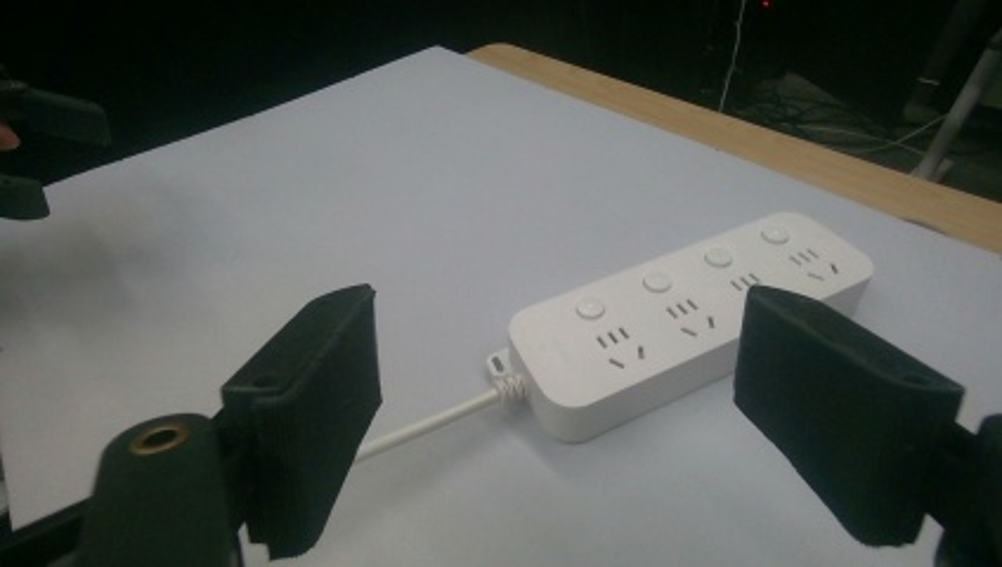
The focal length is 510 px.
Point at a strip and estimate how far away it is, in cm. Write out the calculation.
Pixel: (691, 322)
Edge pixels: (653, 261), (709, 380)
Apparent size = sqrt((709 - 653)^2 + (380 - 261)^2) = 132 px
Physical size: about 6.9 cm
Distance from the camera = focal length * physical size / apparent size = 510 * 6.9 / 132 = 26.7 cm
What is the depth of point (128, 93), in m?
0.573
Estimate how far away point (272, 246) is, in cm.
37.5
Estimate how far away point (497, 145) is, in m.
0.449
